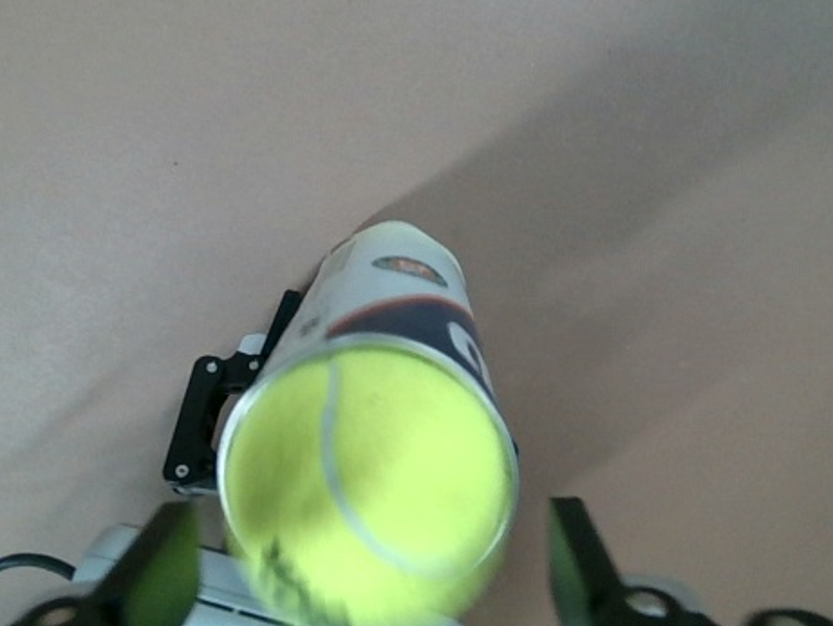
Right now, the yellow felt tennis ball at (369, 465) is 15mm from the gripper tips.
